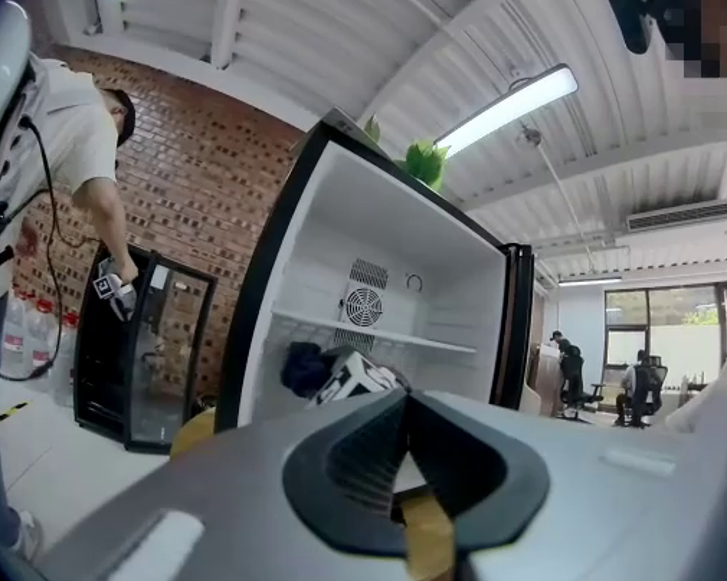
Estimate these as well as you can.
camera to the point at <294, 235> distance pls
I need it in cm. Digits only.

20.4

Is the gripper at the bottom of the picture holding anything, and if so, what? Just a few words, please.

Nothing that I can see

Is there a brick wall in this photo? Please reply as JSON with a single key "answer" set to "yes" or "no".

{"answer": "yes"}

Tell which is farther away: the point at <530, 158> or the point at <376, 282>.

point at <530, 158>

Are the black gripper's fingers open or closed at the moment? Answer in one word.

Closed

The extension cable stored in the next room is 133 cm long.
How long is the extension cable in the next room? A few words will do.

133 cm

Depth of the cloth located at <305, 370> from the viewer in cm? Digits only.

32.4

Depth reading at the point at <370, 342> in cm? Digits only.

45.0

